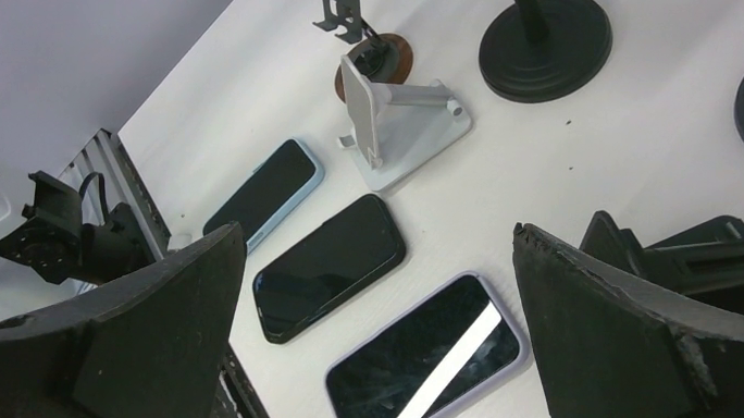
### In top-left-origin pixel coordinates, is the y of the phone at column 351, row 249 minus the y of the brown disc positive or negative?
positive

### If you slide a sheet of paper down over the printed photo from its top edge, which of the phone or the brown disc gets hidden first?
the brown disc

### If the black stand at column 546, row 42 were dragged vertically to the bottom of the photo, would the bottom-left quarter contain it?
no

